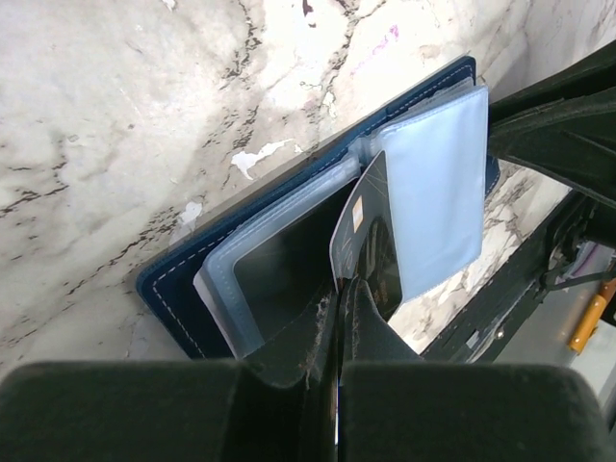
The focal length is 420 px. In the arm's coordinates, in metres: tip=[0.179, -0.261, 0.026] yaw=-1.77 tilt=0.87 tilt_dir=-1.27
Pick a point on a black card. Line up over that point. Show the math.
Black card: pixel (362, 244)
Where the gripper would land: (314, 270)
Offset right in the picture ≈ 0.015 m
Offset up in the picture ≈ 0.009 m
Picture right, in the arm's axes = (cos(yaw), sin(yaw)) = (cos(-1.77), sin(-1.77)) = (-0.198, -0.980)
Picture up, in the arm's axes = (-sin(yaw), cos(yaw)) = (0.980, -0.198)
Move = offset right * picture right + offset up * picture up = 0.015 * (-0.198, -0.980) + 0.009 * (0.980, -0.198) = (0.006, -0.016) m
Goal = tip + move = (0.179, -0.261) + (0.006, -0.016) = (0.185, -0.277) m
Distance to move = sqrt(0.006^2 + (-0.016)^2) = 0.017 m
Already lined up (within 0.02 m)? 0.017 < 0.02, so yes
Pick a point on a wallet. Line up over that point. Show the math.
Wallet: pixel (232, 284)
Where the gripper would land: (314, 270)
Offset right in the picture ≈ -0.038 m
Offset up in the picture ≈ 0.017 m (measured parallel to the ground, though from here the point appears below the landing spot)
Picture right, in the arm's axes = (cos(yaw), sin(yaw)) = (cos(-1.77), sin(-1.77)) = (-0.198, -0.980)
Picture up, in the arm's axes = (-sin(yaw), cos(yaw)) = (0.980, -0.198)
Move = offset right * picture right + offset up * picture up = -0.038 * (-0.198, -0.980) + 0.017 * (0.980, -0.198) = (0.024, 0.034) m
Goal = tip + move = (0.179, -0.261) + (0.024, 0.034) = (0.203, -0.227) m
Distance to move = sqrt(0.024^2 + 0.034^2) = 0.042 m
Already lined up (within 0.02 m)? 0.042 >= 0.02, so no
